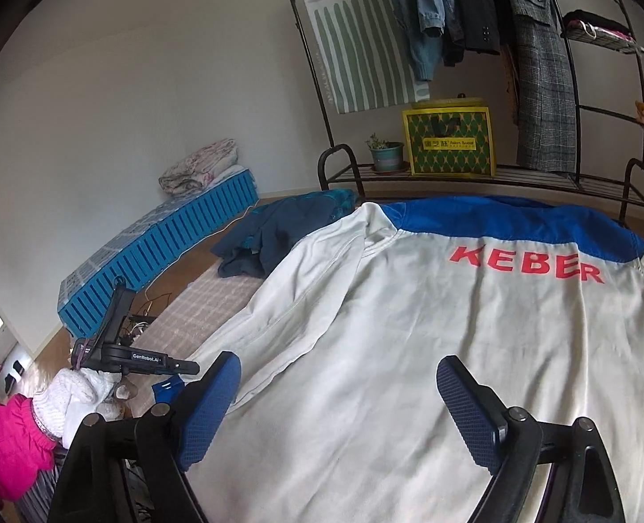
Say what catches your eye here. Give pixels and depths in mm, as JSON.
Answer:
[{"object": "black metal rack", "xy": [489, 180], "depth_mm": 834}]

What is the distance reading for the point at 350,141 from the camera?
1.465 m

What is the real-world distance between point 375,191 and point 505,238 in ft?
4.010

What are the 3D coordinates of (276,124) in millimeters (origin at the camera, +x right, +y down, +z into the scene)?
(-331, -976, 1744)

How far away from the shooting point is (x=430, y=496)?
0.454 ft

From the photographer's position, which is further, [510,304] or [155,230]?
[155,230]

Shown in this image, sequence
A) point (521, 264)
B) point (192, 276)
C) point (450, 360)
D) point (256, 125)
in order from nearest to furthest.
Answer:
point (450, 360), point (521, 264), point (192, 276), point (256, 125)

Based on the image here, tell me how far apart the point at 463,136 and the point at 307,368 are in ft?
3.009

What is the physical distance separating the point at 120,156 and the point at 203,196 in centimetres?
112.0

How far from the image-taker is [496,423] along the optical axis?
0.196ft

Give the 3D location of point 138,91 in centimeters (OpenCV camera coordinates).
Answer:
(-179.7, -168.2, 181.0)

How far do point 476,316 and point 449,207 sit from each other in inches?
11.03

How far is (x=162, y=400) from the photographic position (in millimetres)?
268

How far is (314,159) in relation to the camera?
1.781 m

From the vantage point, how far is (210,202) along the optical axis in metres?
1.906

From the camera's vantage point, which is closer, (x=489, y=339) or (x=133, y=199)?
(x=489, y=339)

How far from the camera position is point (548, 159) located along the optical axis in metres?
0.585

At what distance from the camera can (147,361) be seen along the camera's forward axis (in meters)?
0.242
